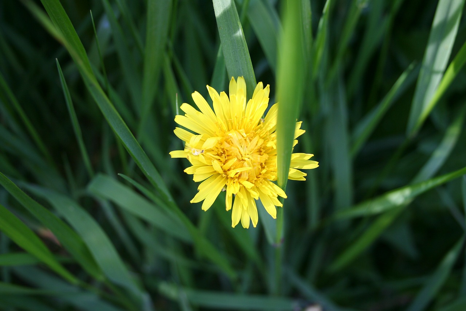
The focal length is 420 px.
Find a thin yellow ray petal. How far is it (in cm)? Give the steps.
Pixel: (193, 125)
Edges: (174, 117), (214, 135)
Size in pixels = √((214 − 174)² + (135 − 117)²) = 44 px
Actual size ≈ 1.2 cm
Depth = focal length × actual size ÷ size in pixels = 420 × 1.2 ÷ 44 = 11.5 cm
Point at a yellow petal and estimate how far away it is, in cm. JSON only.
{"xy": [252, 210], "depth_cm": 11.5}
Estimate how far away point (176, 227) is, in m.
0.156
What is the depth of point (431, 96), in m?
0.147
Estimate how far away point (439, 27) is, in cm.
13.9
